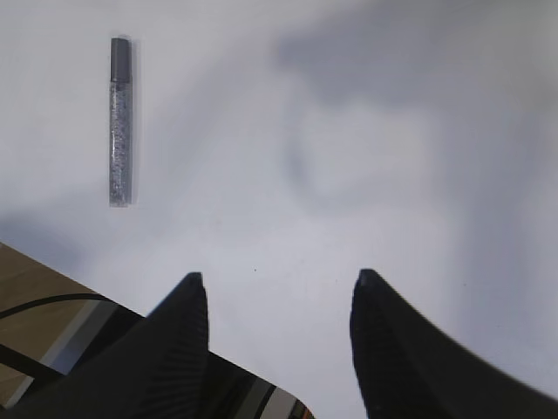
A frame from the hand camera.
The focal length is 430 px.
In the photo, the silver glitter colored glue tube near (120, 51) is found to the left of the gripper.
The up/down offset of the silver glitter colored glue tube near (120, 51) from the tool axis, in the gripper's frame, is 35 mm up.
